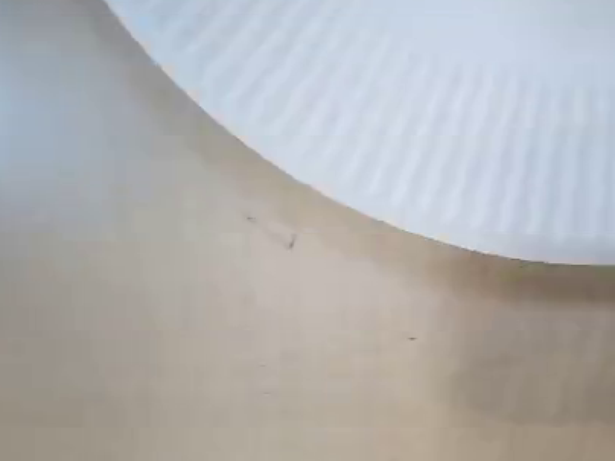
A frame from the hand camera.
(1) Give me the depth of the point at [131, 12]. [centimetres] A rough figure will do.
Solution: around 8 centimetres
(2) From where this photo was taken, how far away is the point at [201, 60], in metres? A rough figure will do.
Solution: around 0.08 metres
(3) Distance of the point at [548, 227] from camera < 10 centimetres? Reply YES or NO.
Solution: YES
